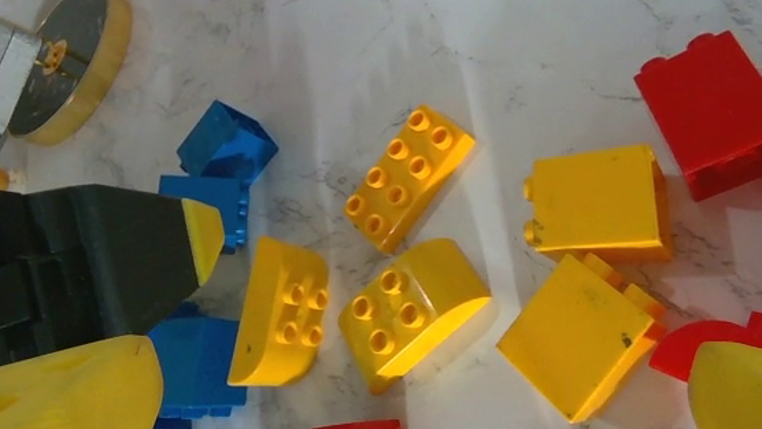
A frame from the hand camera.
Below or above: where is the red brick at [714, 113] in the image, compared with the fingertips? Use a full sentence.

The red brick at [714, 113] appears above the fingertips in the image.

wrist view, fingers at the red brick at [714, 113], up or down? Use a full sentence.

Going by the hand-eye camera, the hand must shift toward the red brick at [714, 113] up.

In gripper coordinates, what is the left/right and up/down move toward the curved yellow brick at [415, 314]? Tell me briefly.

You'd move 0.4 centimeters to the left and 6.5 centimeters down.

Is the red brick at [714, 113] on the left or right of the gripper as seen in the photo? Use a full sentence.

Aligning the TCP with the red brick at [714, 113] requires a shift to the right.

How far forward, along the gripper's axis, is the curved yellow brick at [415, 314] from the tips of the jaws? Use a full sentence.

Along the tool axis, the curved yellow brick at [415, 314] sits beyond the tool tip by 9.0 centimeters.

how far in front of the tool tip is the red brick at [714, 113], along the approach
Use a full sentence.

The axial distance from the jaws to the red brick at [714, 113] is 8.3 centimeters.

